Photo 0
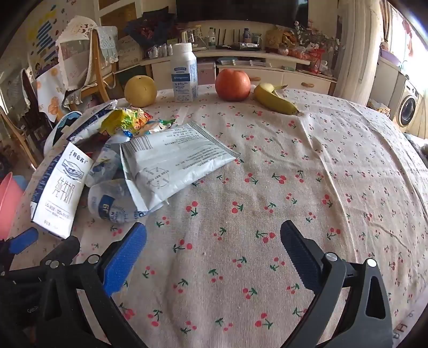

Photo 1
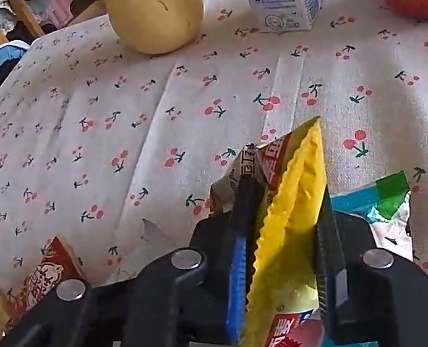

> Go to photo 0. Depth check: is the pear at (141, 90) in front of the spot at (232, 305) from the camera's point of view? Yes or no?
No.
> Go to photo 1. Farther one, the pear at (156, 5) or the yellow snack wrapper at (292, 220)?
pear
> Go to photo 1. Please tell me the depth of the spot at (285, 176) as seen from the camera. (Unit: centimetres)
10.2
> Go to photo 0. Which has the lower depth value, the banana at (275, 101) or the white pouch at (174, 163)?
white pouch
